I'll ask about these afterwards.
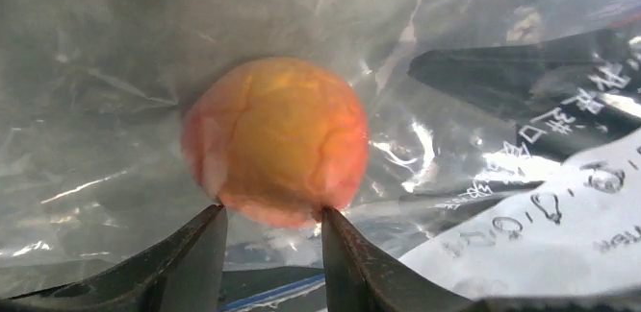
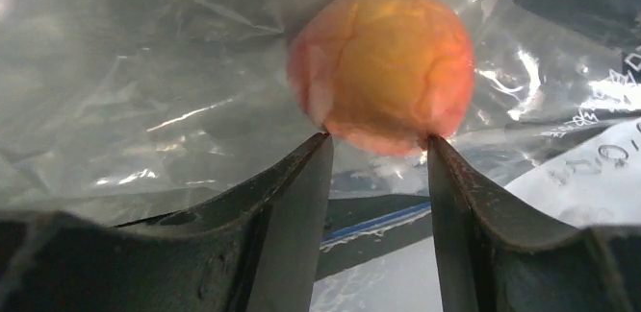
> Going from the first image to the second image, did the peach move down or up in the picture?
Up
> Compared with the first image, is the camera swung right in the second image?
No
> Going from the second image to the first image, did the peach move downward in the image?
Yes
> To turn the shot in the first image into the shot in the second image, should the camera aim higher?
No
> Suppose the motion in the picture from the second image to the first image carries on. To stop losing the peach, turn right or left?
Left
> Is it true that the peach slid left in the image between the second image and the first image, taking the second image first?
Yes
